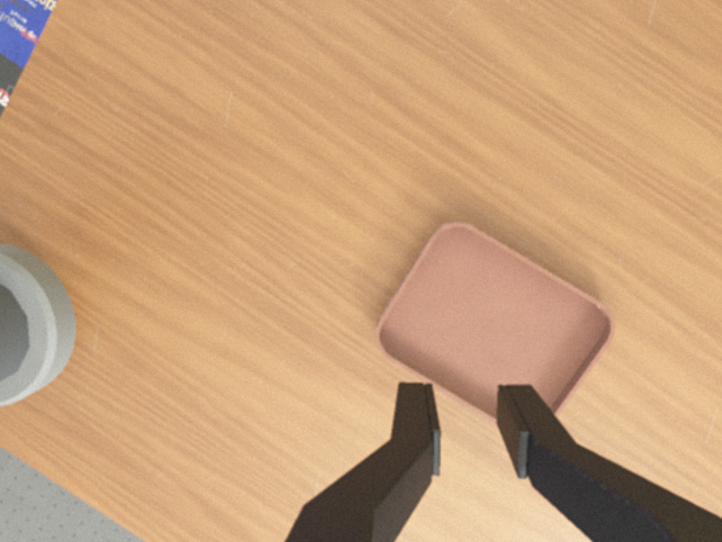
camera to the tray at (x=491, y=322) distance pls
(in mm) A rough figure will do. Answer: 282 mm from the camera.
camera to the spot at (x=454, y=364) distance pls
(in mm) A rough figure will do. Answer: 287 mm from the camera.
camera to the spot at (x=597, y=259) distance pls
(in mm) A rough figure will do. Answer: 275 mm from the camera.
camera to the spot at (x=100, y=477) distance pls
(in mm) A rough figure will do. Answer: 319 mm from the camera.
camera to the spot at (x=79, y=18) distance pls
(in mm) A rough figure will do. Answer: 276 mm from the camera.
camera to the spot at (x=224, y=381) distance pls
(in mm) A rough figure will do. Answer: 303 mm from the camera.
How far is the spot at (x=369, y=322) from where the picture was taken (mm)? A rough figure will do. Answer: Approximately 290 mm.
How far away does the spot at (x=169, y=346) sit from the point where this was shot (mm)? A rough figure will do. Answer: Roughly 302 mm from the viewpoint.
